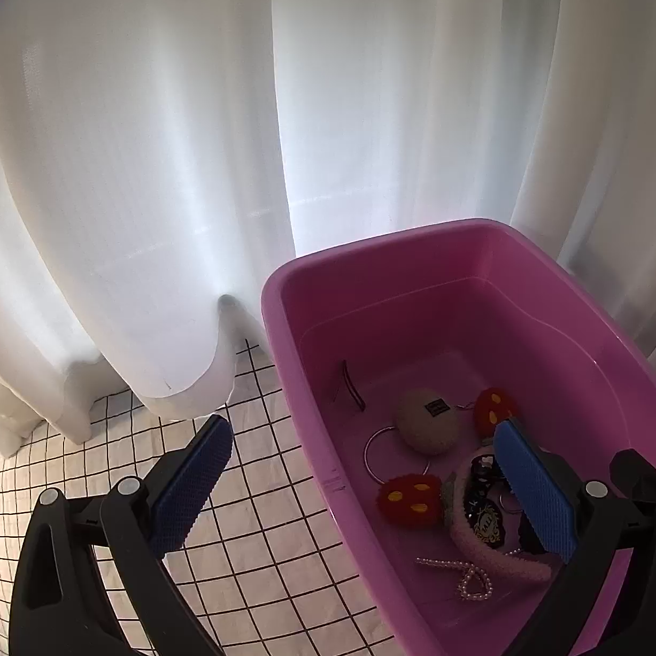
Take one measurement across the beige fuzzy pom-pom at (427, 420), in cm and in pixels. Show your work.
True size: about 5.9 cm
Edges: (407, 444), (445, 400)
Apparent size = sqrt((445 - 407)^2 + (444 - 400)^2) = 58 px
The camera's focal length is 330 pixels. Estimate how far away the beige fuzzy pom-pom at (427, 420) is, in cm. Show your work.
Depth = focal length * true size / apparent size = 330 * 5.9 / 58 = 33.6 cm
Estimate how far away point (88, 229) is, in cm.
15.8
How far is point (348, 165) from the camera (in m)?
0.271
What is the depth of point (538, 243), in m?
0.332
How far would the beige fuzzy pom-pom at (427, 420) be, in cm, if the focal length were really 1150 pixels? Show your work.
Depth = focal length * true size / apparent size = 1150 * 5.9 / 58 = 117.0 cm
